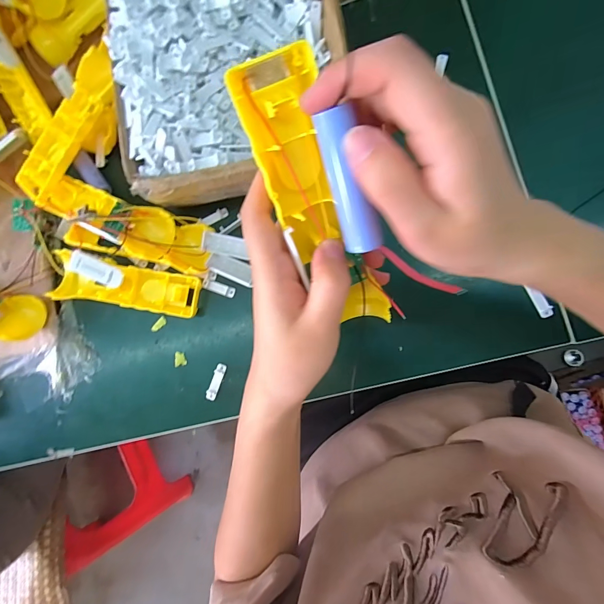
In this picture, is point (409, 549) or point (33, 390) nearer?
point (409, 549)

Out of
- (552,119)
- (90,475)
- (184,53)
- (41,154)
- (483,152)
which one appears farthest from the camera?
(90,475)

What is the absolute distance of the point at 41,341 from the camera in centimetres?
38.9

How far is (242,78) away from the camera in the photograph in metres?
0.17

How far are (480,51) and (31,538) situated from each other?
1043 mm

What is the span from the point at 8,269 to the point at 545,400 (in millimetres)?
626

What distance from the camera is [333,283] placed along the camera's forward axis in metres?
0.18

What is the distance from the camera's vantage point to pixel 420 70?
121 mm

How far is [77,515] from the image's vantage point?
1.17 metres

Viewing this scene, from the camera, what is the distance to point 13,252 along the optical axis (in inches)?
16.19

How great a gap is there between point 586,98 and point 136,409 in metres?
0.55

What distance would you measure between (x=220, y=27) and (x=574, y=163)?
0.35 meters

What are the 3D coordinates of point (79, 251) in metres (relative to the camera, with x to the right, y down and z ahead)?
(-0.229, -0.052, 0.358)

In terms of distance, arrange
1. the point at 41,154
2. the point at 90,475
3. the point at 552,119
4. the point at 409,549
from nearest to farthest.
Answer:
the point at 409,549 → the point at 552,119 → the point at 41,154 → the point at 90,475

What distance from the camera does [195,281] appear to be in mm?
363

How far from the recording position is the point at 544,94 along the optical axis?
0.34 m

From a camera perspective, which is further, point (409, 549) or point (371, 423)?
point (371, 423)

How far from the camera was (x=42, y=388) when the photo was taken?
393 mm

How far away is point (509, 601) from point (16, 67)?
611 mm

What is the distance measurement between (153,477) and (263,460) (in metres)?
0.96

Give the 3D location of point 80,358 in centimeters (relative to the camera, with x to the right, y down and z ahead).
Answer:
(-24.7, 6.3, 38.8)

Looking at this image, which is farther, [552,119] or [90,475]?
[90,475]

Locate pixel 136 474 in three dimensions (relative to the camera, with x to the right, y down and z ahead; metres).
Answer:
(-0.461, 0.479, 0.970)
